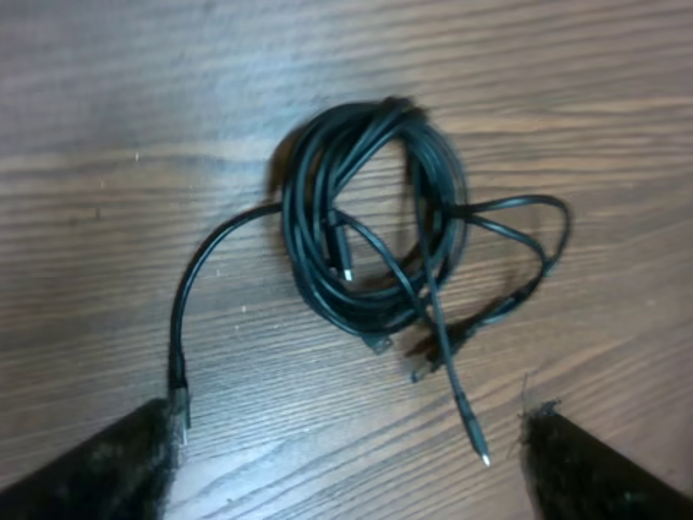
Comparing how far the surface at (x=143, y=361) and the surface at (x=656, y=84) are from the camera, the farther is the surface at (x=656, y=84).
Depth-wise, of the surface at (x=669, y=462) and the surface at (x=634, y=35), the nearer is the surface at (x=634, y=35).
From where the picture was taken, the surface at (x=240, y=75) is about 221 mm away.
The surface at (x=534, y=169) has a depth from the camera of 281 mm.
